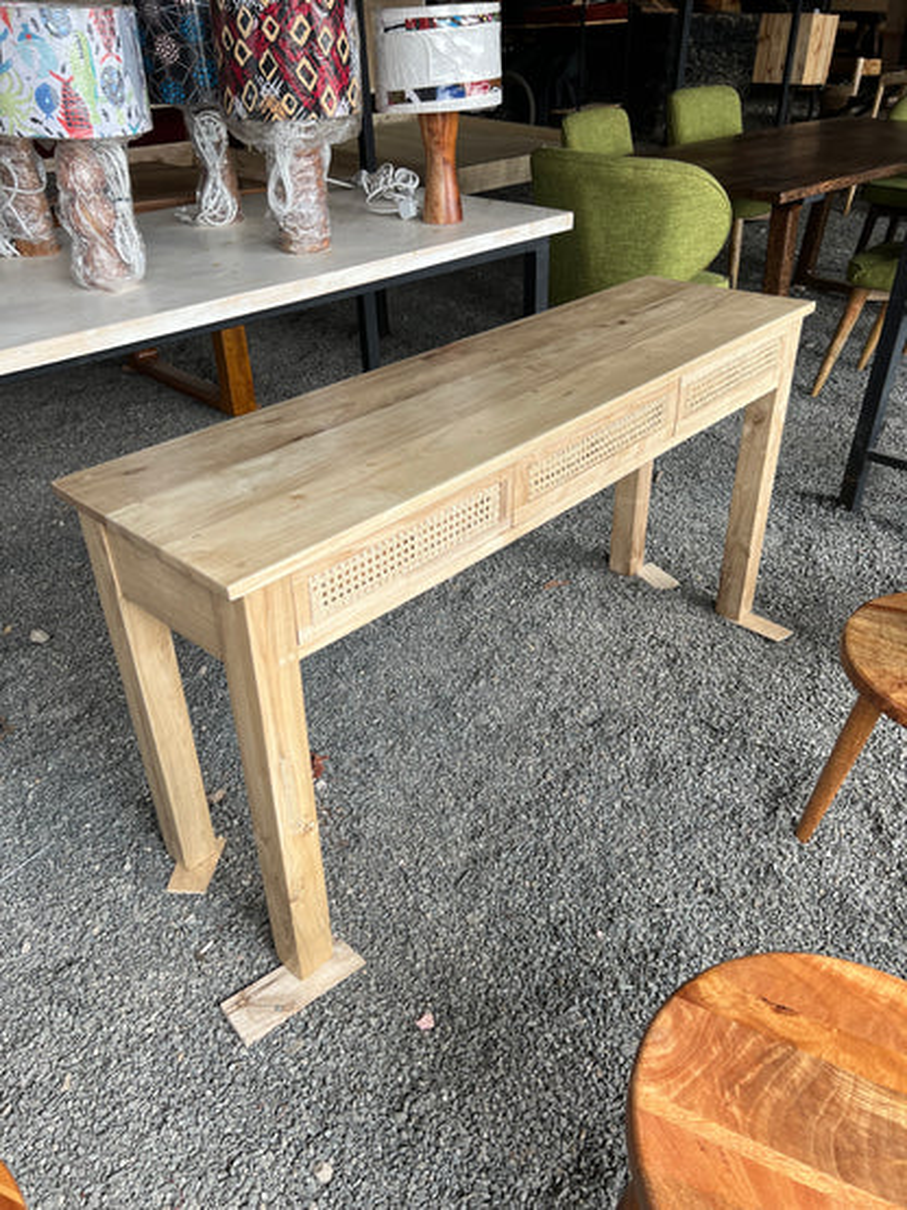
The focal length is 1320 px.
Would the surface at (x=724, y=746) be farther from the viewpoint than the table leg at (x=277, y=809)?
yep
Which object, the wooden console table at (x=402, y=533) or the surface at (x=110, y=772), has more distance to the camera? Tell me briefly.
The surface at (x=110, y=772) is more distant.
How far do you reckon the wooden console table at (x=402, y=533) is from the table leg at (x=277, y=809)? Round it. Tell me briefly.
approx 0.5 m
